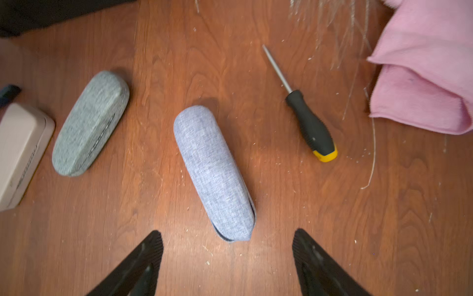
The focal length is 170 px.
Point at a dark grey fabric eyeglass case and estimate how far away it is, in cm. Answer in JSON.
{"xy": [217, 180], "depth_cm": 18.9}
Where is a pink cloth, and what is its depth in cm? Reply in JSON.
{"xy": [422, 91], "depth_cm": 18.9}
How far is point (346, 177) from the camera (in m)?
0.203
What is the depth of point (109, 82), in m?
0.238
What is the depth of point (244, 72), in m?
0.234
